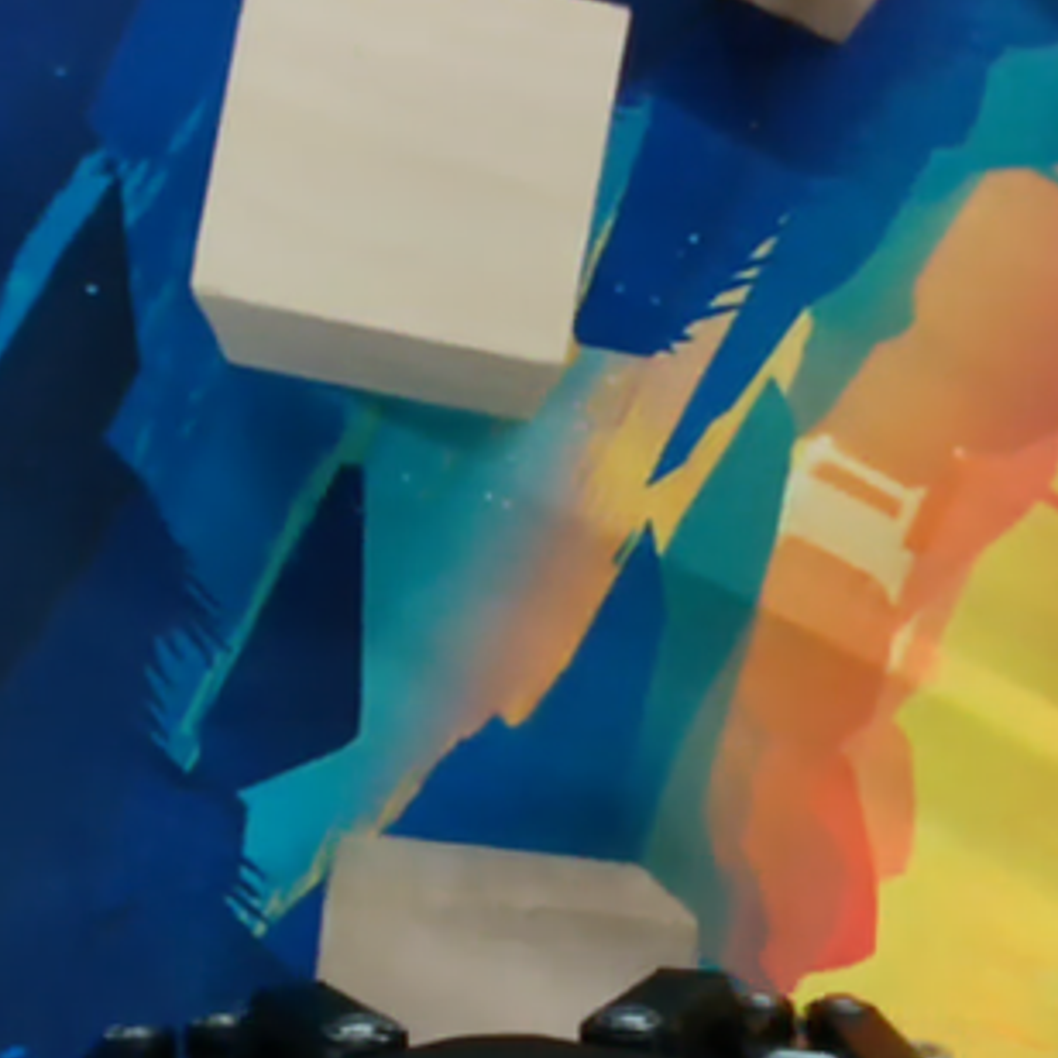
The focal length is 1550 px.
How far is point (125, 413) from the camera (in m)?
0.30
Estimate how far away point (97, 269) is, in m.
0.30
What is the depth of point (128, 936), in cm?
30.0
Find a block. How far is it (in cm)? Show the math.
Location: (417, 94)
Edge pixels: (216, 143), (591, 212)
Size in the image = √((591 - 216)² + (212 - 143)²) = 381 px
True size ≈ 6.1 cm
Depth = focal length × true size / size in the image = 1550 × 6.1 / 381 = 24.8 cm
